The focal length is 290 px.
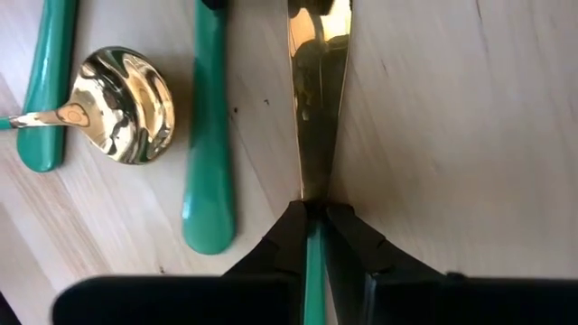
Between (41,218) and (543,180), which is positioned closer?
(543,180)

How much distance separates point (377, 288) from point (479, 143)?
6.5 cm

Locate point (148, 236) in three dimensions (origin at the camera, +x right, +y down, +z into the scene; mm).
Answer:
(-64, 35, 135)

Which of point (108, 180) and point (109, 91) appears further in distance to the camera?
point (108, 180)

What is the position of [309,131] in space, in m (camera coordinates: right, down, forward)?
(0.007, -0.010, 0.102)

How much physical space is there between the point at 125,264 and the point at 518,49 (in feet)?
0.583

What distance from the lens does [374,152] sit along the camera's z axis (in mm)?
101

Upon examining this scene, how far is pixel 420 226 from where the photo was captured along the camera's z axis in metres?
0.105

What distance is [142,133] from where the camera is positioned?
0.096m

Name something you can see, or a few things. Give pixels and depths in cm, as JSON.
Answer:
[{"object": "teal handle", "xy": [314, 271], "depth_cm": 11.2}, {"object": "gold blade", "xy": [317, 99], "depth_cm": 9.9}, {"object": "gold spoon", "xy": [122, 103], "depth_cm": 9.4}]

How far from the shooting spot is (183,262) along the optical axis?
134 millimetres

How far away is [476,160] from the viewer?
0.094 metres

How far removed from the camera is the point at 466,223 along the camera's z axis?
0.330 ft

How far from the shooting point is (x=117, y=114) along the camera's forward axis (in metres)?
0.096

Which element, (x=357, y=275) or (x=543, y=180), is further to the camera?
(x=543, y=180)

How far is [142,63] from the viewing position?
0.094 m

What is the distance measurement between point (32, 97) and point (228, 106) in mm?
87

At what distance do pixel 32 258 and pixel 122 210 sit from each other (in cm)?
7.5
